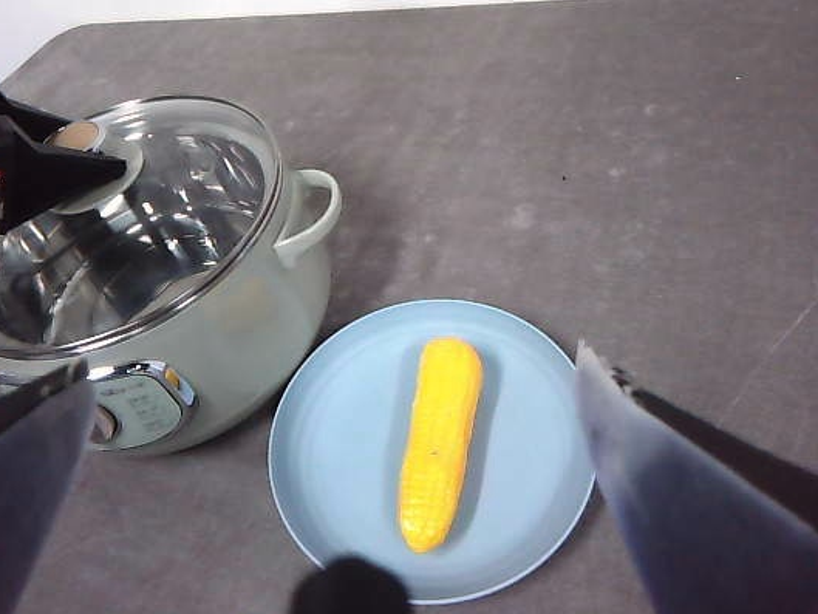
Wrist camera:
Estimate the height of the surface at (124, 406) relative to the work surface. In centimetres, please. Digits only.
8.8
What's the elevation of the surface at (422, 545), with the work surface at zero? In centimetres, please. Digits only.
2.2
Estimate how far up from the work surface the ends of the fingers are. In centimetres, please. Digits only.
29.4
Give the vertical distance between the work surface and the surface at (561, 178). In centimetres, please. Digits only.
0.0
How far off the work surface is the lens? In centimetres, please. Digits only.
40.4
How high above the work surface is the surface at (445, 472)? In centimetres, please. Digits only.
3.3
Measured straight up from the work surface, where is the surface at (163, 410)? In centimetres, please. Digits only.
7.7
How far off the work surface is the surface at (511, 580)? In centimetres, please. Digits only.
1.8
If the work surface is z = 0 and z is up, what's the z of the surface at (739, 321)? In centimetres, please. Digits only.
0.0
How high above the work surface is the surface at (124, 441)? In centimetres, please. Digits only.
5.8
